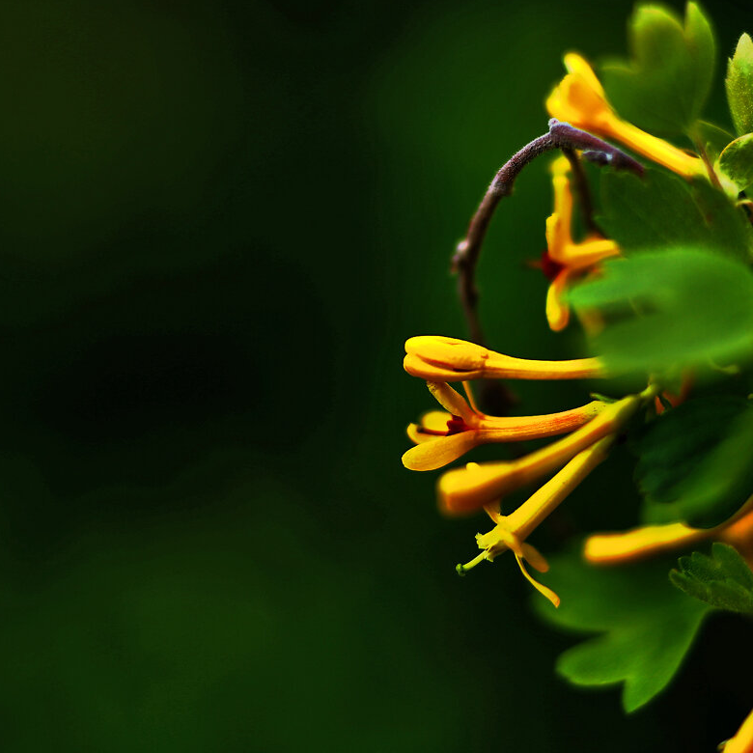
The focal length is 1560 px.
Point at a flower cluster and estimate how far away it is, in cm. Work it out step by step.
Location: (490, 429)
Endpoints: (428, 336), (557, 602)
Span in pixels = √((557 - 428)² + (602 - 336)²) = 296 px
Physical span ≈ 2.1 cm
Depth = focal length · physical span / span in pixels = 1560 · 2.1 / 296 = 11.1 cm
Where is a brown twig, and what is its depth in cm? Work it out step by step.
Location: (488, 210)
Endpoints: (483, 403), (569, 125)
Span in pixels = √((569 - 483)² + (403 - 125)²) = 291 px
Physical span ≈ 2.1 cm
Depth = focal length · physical span / span in pixels = 1560 · 2.1 / 291 = 11.3 cm
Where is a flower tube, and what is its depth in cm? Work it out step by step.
Location: (479, 429)
Endpoints: (409, 435), (606, 405)
Span in pixels = √((606 - 409)² + (435 - 405)²) = 199 px
Physical span ≈ 1.4 cm
Depth = focal length · physical span / span in pixels = 1560 · 1.4 / 199 = 11.0 cm
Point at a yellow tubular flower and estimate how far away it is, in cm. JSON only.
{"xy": [676, 537], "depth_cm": 12.3}
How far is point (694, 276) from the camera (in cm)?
8.5
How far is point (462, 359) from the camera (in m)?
0.108
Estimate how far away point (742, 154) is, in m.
0.104
